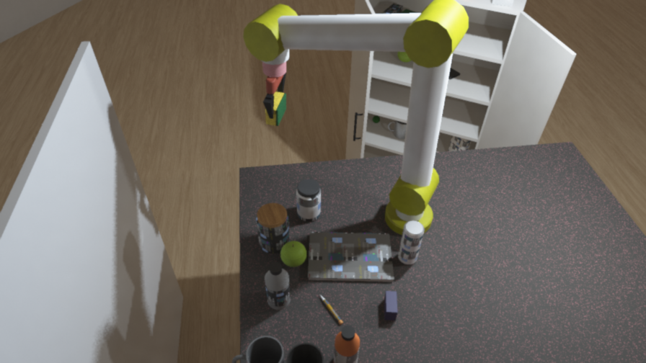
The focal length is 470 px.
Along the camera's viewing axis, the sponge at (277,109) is 4.5ft out.
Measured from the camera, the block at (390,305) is 3.9ft away.
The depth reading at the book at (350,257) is 4.3ft.
